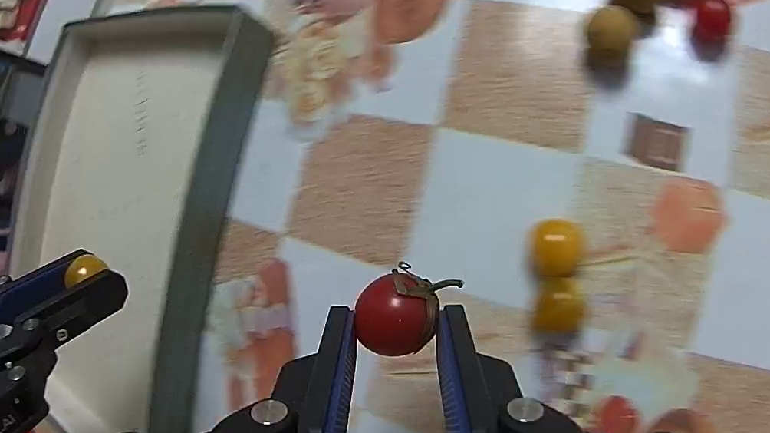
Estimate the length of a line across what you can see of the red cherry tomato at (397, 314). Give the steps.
True size ≈ 2.4 cm
Edges: (376, 354), (418, 275)
Apparent size = √((418 − 376)² + (354 − 275)²) = 89 px
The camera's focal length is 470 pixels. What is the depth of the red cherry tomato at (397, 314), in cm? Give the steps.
Distance from the camera = focal length × true size / apparent size = 470 × 2.4 / 89 = 12.7 cm
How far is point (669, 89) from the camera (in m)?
0.168
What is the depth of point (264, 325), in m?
0.227
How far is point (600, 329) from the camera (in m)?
0.168
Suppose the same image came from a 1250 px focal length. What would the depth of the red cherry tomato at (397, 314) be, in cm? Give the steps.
Distance from the camera = focal length × true size / apparent size = 1250 × 2.4 / 89 = 33.7 cm
